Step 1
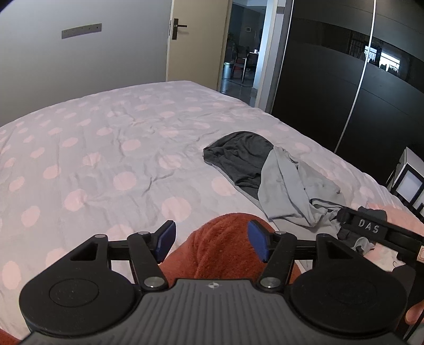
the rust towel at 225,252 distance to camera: 6.8 inches
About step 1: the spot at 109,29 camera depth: 51.5 inches
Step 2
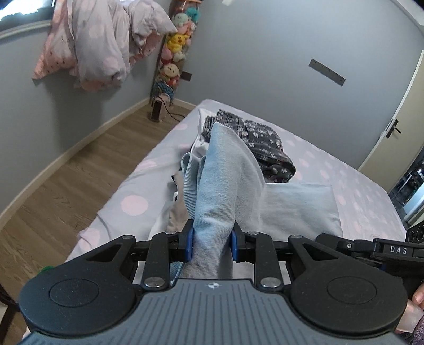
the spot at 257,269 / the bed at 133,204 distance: 18.7 inches
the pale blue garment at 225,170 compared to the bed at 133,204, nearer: The pale blue garment
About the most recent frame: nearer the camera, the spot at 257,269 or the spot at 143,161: The spot at 257,269
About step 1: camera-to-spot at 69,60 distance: 48.9 inches
